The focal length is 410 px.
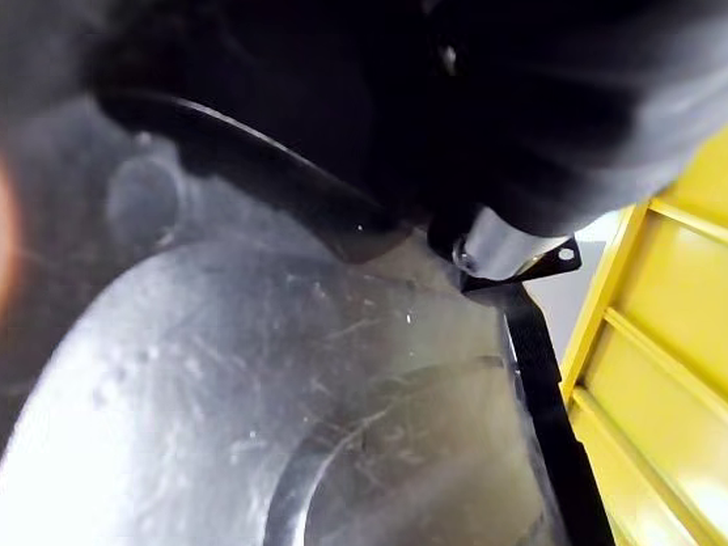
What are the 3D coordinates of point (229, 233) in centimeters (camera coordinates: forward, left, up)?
(7.7, 2.5, 0.7)

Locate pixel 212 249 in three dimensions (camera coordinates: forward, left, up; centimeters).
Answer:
(7.5, 2.8, 0.4)

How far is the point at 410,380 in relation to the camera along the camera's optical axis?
9.1cm

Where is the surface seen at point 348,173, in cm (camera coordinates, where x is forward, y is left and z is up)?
(8.8, 0.3, 2.1)

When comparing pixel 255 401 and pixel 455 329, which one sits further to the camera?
pixel 455 329

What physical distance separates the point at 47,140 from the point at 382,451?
3.05 inches

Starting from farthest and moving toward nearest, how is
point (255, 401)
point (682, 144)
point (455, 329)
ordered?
point (455, 329) > point (255, 401) > point (682, 144)

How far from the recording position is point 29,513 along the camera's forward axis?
48mm

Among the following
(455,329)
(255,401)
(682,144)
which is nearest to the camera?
(682,144)

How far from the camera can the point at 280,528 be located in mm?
65

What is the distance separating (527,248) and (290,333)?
1.86 inches

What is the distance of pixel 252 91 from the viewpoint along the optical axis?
0.242ft

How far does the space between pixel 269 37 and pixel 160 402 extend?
62 mm

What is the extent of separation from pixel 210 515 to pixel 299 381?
0.084ft

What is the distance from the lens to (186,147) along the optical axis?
73 mm

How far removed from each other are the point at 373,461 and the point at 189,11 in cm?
8.4

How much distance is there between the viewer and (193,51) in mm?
68

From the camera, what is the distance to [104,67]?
64 millimetres

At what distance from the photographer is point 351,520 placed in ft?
0.235

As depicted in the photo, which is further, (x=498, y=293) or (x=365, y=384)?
(x=498, y=293)

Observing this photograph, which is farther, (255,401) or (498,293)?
(498,293)

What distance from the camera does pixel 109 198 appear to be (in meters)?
0.065

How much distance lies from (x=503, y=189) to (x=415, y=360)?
0.044 metres
